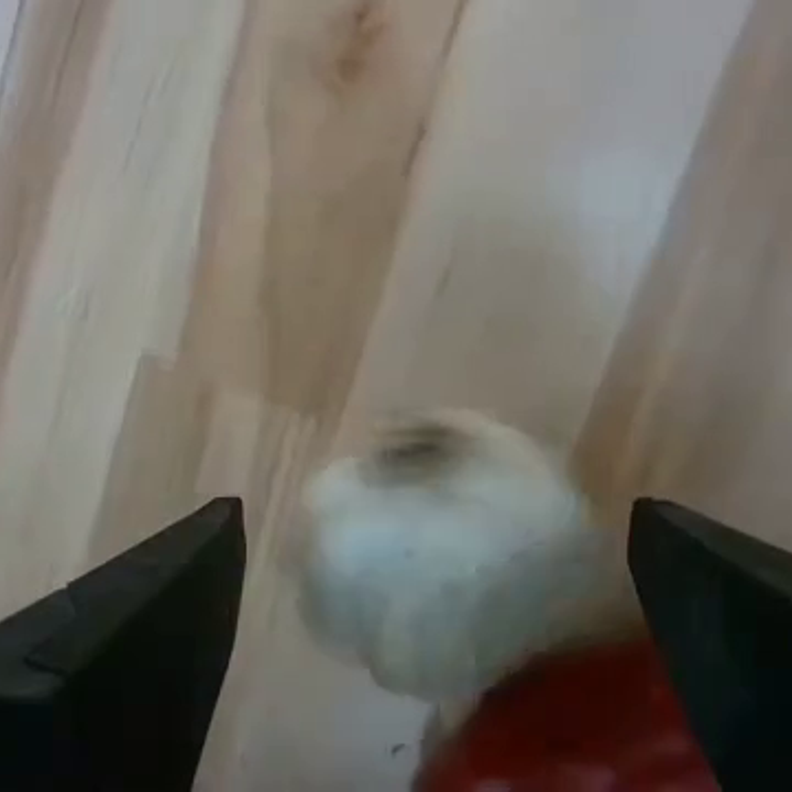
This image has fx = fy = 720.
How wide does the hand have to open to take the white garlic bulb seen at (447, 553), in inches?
about 2.4 inches
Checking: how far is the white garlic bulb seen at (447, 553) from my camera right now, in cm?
about 12.8 centimeters
